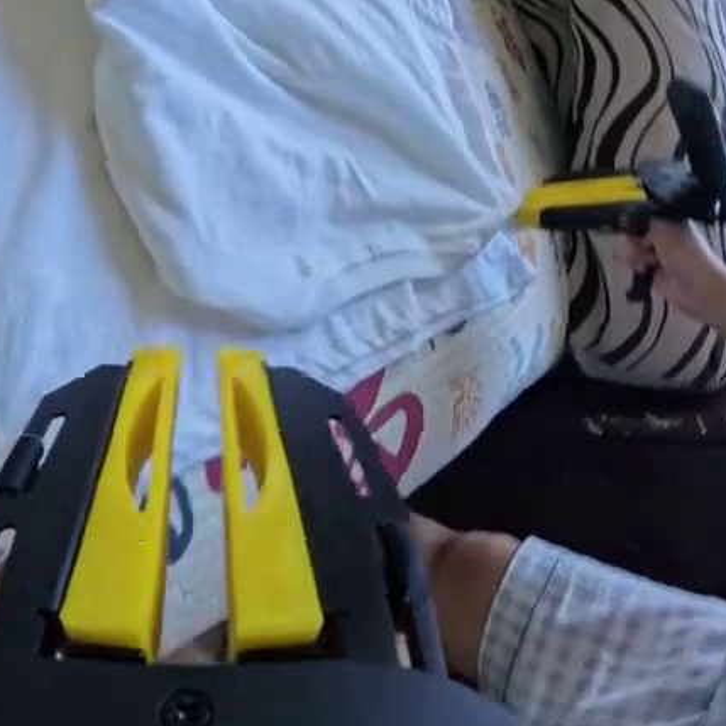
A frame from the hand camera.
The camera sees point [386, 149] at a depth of 31.3 centimeters.
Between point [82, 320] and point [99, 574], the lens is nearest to point [99, 574].
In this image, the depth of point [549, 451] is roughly 69.1 centimeters.
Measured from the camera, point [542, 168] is 63.7 centimeters away.
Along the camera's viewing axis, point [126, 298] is 17.8 centimeters out.
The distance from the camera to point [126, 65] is 16.1 centimeters.
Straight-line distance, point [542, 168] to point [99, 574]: 71.5 centimeters.
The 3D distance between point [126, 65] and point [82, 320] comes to 11.5 centimeters.
